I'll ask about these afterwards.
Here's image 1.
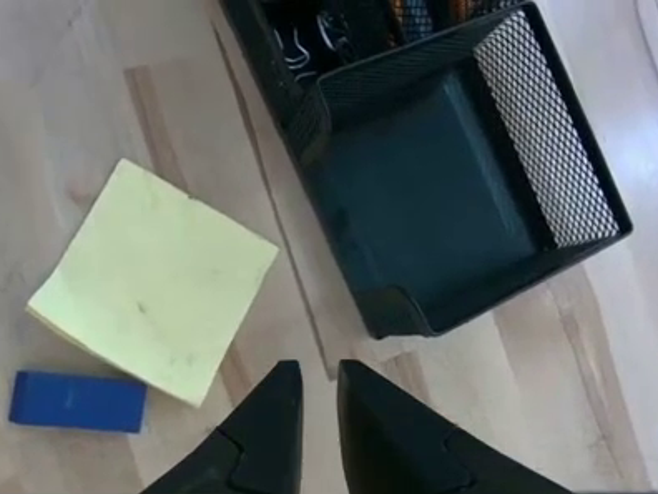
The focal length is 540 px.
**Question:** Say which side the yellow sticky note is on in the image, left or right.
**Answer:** Left.

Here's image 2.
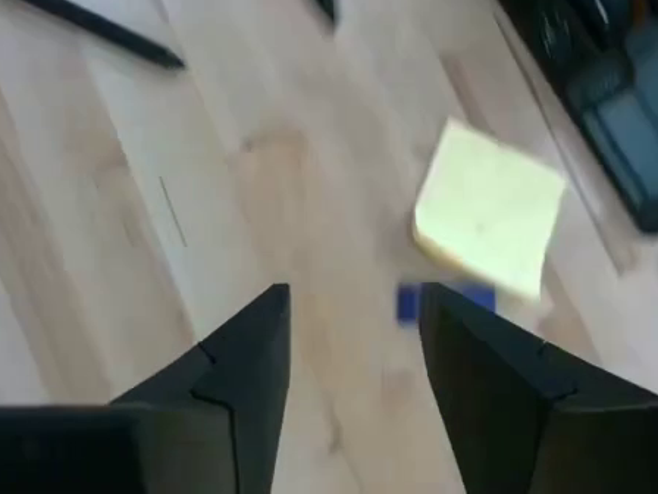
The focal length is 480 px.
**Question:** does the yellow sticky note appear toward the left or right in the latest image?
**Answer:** Right.

